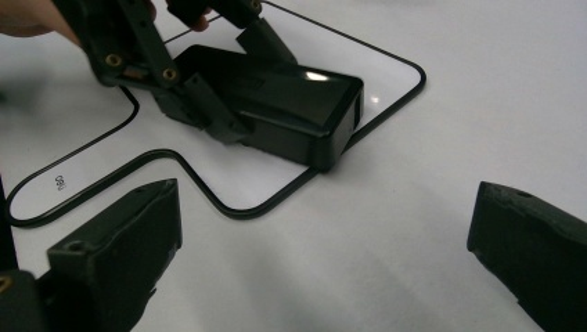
<question>Ranking the case @ column 291, row 104 and the point at column 569, row 311 by distance from the camera, which comes out farther?</question>
<answer>the case @ column 291, row 104</answer>
<question>Please verify whether the lens is less than 20 centimetres from the point at column 440, row 262. Return a boolean.</question>
<answer>true</answer>
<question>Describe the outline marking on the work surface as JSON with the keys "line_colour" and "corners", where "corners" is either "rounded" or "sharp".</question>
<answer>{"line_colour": "black", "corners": "rounded"}</answer>
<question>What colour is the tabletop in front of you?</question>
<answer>The tabletop is white or pale grey.</answer>
<question>depth from camera for the point at column 166, row 38
(in cm) A rough figure will do. Write numbers in words.</question>
<answer>twenty-nine centimetres</answer>
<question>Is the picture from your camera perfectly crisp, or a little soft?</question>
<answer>It's a little soft and grainy rather than perfectly crisp.</answer>
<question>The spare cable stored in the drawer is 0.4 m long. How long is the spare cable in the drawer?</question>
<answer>0.4 m</answer>
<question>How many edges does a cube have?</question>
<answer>A cube has 12 edges.</answer>
